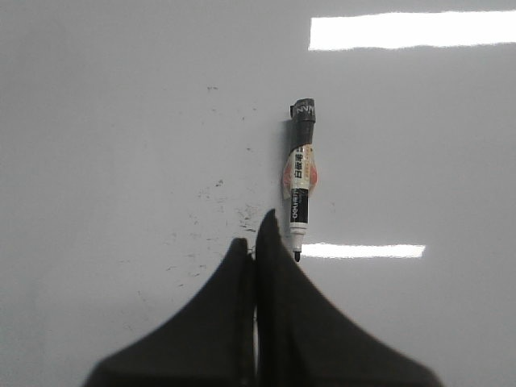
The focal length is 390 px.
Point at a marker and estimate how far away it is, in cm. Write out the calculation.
Position in the image: (300, 175)
Endpoints: (283, 180), (316, 180)
Size in pixels = 316 − 283 = 33 px
Real size ≈ 2.8 cm
Depth = focal length × real size ÷ size in pixels = 390 × 2.8 ÷ 33 = 33.1 cm
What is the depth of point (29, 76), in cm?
37.8
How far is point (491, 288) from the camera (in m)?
0.326
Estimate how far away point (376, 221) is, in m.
0.341
